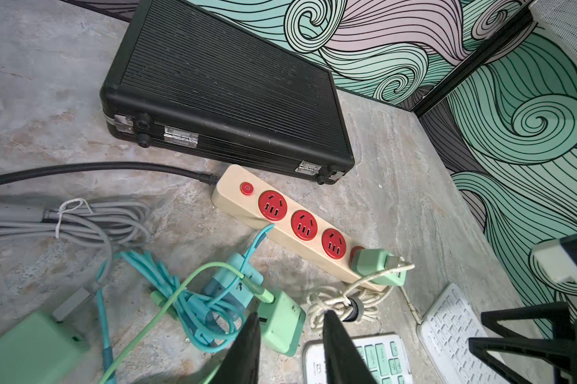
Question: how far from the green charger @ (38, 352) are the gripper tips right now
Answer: 167 mm

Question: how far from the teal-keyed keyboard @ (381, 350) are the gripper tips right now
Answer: 240 mm

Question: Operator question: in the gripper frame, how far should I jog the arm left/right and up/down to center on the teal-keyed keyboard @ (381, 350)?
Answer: right: 109 mm and down: 192 mm

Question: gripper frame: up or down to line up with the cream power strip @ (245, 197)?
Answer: down

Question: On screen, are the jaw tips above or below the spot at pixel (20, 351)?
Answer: above

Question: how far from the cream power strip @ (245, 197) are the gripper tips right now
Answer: 168 mm

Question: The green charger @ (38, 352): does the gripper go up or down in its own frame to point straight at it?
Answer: down

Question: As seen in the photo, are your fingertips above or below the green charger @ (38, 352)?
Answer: above

